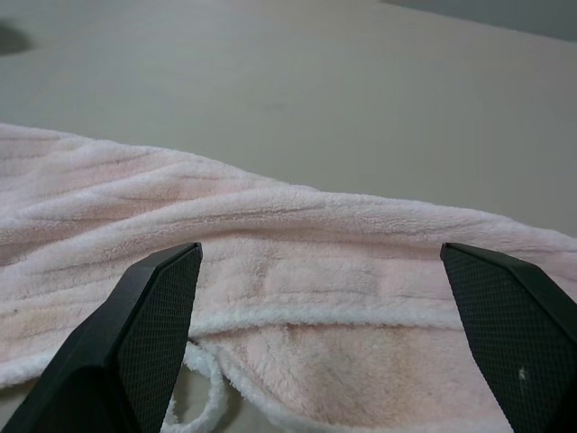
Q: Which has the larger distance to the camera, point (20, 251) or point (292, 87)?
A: Point (292, 87) lies farther out.
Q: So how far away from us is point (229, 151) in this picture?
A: Roughly 257mm from the viewpoint.
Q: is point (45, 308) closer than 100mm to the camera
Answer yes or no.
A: no
